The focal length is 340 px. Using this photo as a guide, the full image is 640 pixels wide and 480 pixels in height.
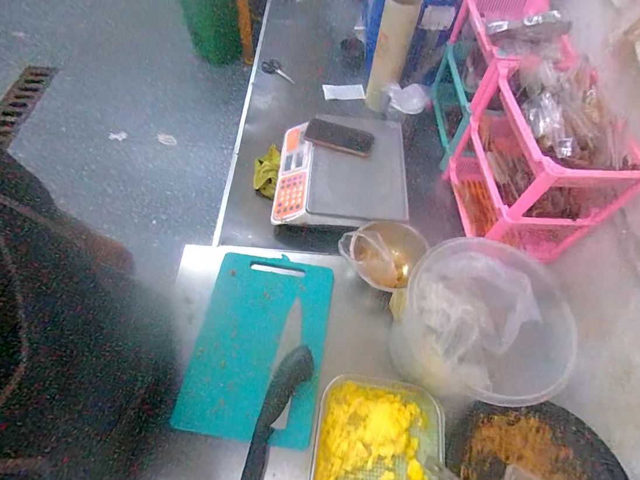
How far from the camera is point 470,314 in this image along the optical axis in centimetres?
57.7

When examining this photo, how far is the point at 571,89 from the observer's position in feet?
2.14

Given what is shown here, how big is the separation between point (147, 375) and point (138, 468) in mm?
147

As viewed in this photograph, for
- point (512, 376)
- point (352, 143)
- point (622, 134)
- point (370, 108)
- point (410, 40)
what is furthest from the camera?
point (370, 108)

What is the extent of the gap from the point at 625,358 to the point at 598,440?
17.6 cm

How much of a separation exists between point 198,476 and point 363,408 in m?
0.31

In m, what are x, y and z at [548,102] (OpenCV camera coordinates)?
(0.423, -0.254, 0.637)

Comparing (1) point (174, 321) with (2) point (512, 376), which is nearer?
(2) point (512, 376)

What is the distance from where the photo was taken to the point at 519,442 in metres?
0.60

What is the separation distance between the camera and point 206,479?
0.59 metres

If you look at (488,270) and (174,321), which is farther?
(174,321)

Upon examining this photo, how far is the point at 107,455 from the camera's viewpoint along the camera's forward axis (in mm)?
564

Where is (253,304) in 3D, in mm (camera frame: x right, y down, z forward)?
(-146, 141, 754)

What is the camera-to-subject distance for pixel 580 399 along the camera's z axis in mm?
735

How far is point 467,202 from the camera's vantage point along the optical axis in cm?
93.5

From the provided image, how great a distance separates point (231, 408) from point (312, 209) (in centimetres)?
44.2

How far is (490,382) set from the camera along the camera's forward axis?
0.57 meters

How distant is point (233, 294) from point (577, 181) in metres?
0.68

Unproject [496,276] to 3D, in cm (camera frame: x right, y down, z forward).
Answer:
(29.6, 6.1, 57.8)

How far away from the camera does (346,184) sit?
88.6cm

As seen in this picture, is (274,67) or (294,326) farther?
(274,67)

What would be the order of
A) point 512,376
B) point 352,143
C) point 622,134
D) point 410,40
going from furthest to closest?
point 410,40 > point 352,143 > point 622,134 > point 512,376

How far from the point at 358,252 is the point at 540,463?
19.22 inches
